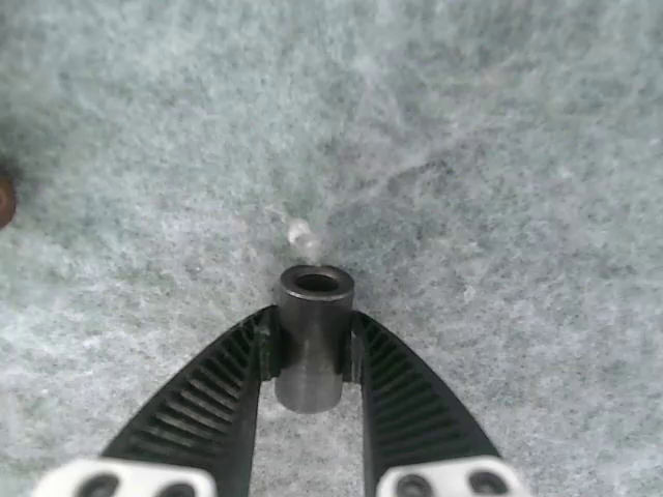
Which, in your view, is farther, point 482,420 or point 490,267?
point 482,420

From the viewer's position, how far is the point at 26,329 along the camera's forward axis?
127 mm

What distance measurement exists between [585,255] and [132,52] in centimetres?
11.6

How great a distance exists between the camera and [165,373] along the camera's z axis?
0.430 ft

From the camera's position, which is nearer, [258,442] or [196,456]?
[196,456]

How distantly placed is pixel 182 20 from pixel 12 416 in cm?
12.4

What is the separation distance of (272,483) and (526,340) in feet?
0.292

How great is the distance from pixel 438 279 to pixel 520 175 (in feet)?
0.104

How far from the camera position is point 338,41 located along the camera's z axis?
0.326ft

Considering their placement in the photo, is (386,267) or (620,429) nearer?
(386,267)

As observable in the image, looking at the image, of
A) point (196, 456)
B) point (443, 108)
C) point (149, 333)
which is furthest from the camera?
point (149, 333)

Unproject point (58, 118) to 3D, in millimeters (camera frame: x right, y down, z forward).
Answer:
(-65, -30, 107)

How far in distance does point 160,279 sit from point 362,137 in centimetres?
6.3

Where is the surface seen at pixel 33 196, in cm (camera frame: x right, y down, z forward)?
(-7.5, -1.3, 11.3)

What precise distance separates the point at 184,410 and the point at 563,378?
0.101 metres

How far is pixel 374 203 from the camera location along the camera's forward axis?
0.112 m

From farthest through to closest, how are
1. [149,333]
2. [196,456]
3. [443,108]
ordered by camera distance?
[149,333] → [443,108] → [196,456]

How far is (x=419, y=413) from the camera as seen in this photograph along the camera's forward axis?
90 mm

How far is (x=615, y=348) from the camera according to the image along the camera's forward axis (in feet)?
0.417

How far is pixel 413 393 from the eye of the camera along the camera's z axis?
9.5 centimetres

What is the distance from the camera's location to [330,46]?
10.0 cm

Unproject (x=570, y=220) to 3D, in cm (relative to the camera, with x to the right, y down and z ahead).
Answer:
(5.5, -0.7, 11.3)

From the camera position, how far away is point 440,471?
0.076m
